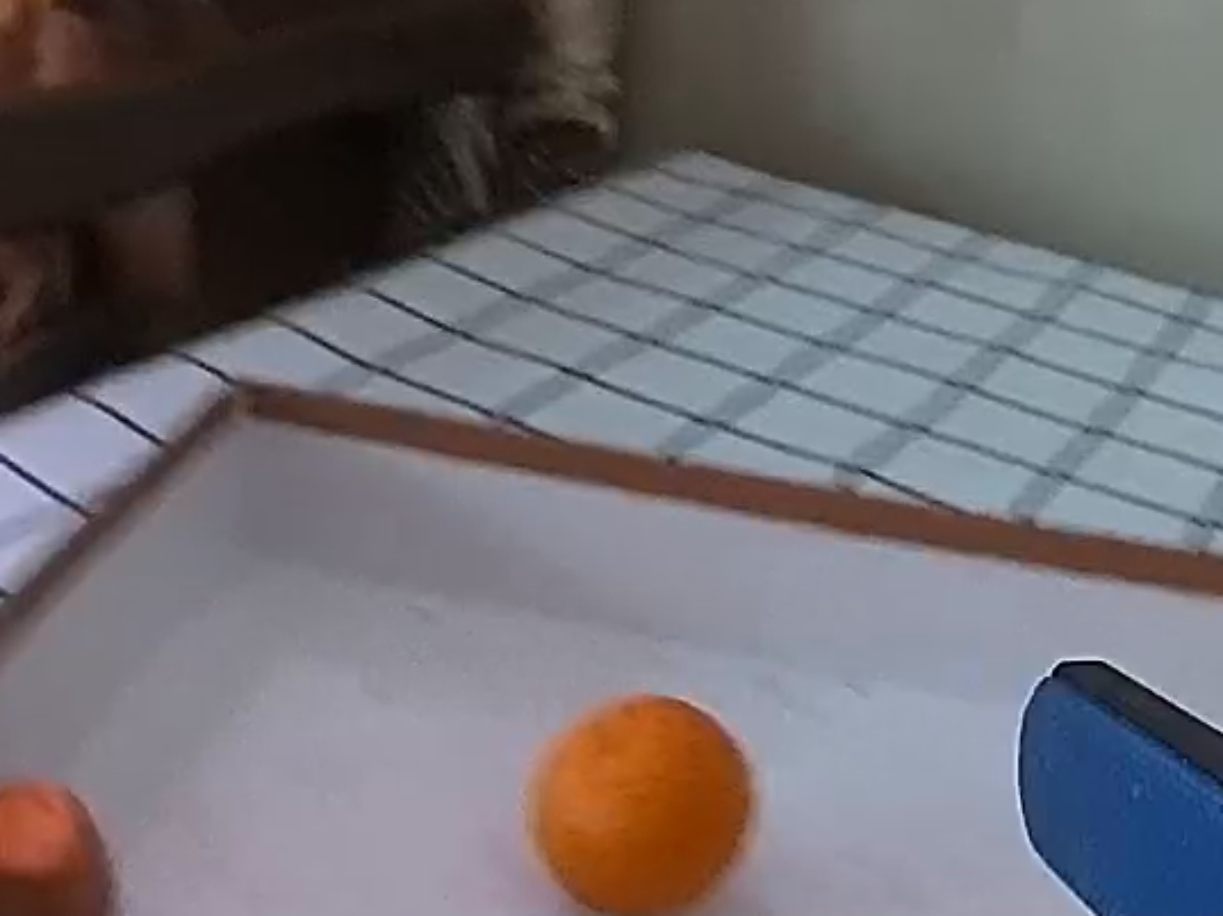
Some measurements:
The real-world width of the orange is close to 4.1 centimeters.
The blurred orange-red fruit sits 25.0 centimeters from the camera.
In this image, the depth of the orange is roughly 28.1 centimeters.
